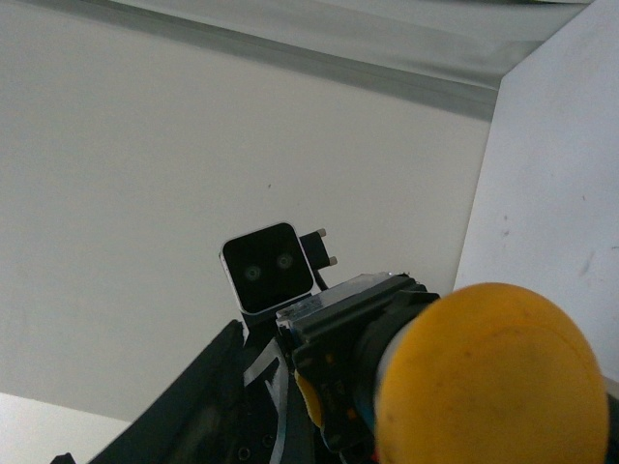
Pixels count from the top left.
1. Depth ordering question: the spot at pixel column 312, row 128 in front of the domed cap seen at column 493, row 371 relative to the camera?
no
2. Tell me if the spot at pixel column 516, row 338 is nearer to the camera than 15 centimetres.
yes
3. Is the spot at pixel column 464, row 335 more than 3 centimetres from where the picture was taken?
yes
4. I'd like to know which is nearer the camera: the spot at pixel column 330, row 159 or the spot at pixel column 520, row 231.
spot at pixel column 520, row 231
